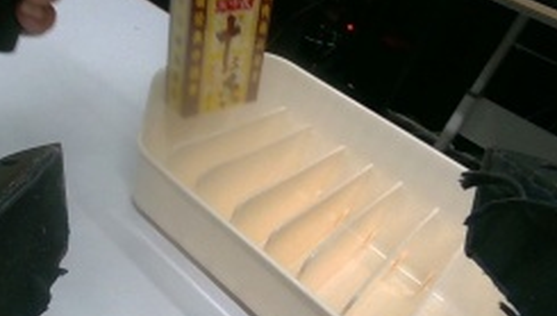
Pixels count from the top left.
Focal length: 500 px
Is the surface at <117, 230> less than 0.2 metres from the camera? no
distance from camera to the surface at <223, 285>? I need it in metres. 0.299 metres
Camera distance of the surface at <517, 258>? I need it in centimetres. 8.9 centimetres
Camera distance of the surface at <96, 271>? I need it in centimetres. 27.0 centimetres
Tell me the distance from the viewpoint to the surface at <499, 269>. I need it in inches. 3.7 inches
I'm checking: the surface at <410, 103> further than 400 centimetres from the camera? no
